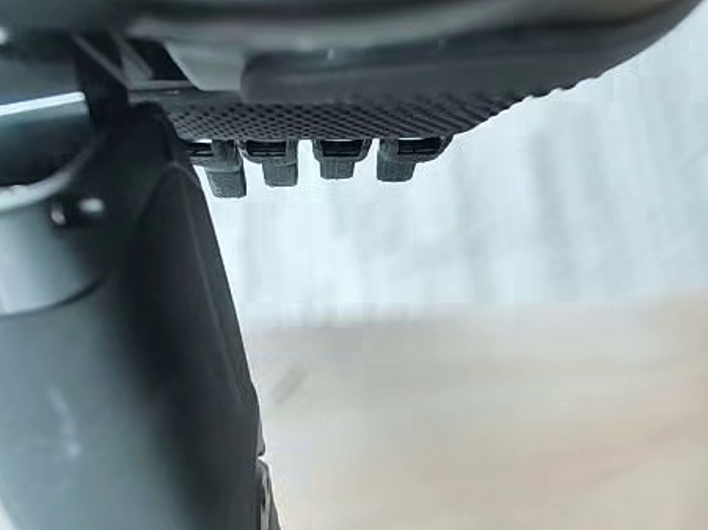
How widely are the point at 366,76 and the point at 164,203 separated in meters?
0.028

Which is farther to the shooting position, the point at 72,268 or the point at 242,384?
the point at 242,384

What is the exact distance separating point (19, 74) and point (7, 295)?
0.023 meters

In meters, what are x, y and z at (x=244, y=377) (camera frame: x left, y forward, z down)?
(0.018, 0.075, 0.018)

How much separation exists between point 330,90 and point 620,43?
1.40 inches

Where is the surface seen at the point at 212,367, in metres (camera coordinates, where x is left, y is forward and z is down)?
(0.019, 0.061, 0.014)

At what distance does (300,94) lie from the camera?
0.205 feet

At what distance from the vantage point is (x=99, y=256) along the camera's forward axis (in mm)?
44

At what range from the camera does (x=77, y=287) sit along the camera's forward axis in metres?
0.043

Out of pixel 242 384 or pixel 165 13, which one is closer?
pixel 165 13

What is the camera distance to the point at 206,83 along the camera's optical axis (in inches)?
2.36

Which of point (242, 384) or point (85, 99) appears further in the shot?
point (242, 384)

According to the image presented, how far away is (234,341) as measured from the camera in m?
0.072

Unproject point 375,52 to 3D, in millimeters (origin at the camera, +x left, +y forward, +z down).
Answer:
(-2, 55, -24)

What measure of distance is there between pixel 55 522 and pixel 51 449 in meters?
0.012

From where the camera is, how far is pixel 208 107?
67mm

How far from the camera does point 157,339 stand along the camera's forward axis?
5.1 centimetres

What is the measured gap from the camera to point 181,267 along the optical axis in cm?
5.5

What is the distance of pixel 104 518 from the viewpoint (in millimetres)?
53
